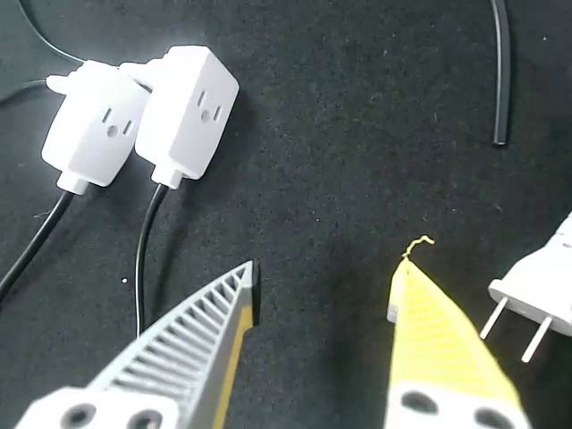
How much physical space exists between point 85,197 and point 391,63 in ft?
0.501

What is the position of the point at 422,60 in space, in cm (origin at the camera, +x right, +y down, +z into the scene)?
(6.0, -6.1, 16.8)

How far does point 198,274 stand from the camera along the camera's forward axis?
16.9cm

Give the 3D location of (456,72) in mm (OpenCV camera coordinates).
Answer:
(72, -54, 163)

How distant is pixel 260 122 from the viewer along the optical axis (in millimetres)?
180

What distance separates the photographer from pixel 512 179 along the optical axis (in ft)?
0.481

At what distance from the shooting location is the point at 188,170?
16.8 cm

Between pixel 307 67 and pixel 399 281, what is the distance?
10.7 cm

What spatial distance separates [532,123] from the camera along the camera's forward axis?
15.0cm

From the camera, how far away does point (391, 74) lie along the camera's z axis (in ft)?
0.558

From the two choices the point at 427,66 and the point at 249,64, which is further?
the point at 249,64

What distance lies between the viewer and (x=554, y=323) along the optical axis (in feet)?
0.409

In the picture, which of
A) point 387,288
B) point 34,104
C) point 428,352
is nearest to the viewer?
point 428,352

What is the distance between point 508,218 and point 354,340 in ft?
0.228

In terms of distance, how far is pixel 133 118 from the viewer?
18.8 cm

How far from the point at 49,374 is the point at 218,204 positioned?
10.4 centimetres

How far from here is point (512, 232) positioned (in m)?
0.142

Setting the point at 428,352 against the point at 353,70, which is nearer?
the point at 428,352

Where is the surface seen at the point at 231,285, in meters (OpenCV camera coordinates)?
(-0.013, 0.022, 0.116)

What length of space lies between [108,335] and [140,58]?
0.445 feet

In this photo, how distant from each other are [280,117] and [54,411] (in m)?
0.137

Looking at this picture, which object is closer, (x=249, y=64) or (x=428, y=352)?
(x=428, y=352)

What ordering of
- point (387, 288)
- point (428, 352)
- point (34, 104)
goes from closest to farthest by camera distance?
point (428, 352), point (387, 288), point (34, 104)
